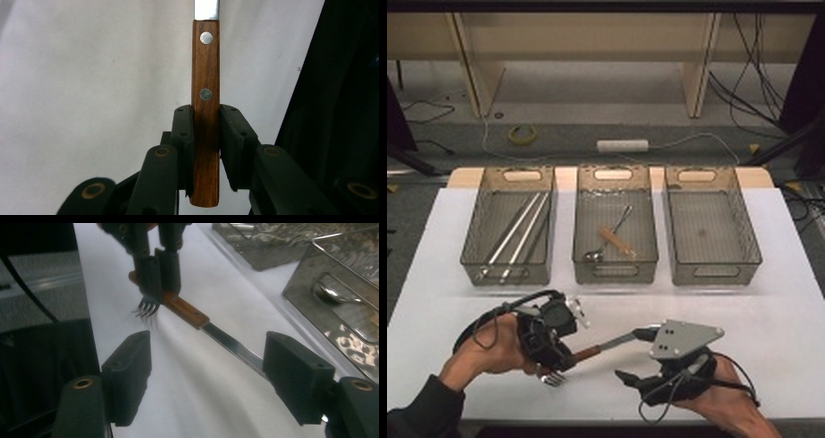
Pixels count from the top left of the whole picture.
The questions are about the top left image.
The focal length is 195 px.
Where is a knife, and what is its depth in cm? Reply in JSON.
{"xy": [205, 111], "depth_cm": 8.8}
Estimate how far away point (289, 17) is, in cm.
16.2
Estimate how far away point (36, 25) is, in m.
0.14
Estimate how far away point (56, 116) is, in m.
0.14
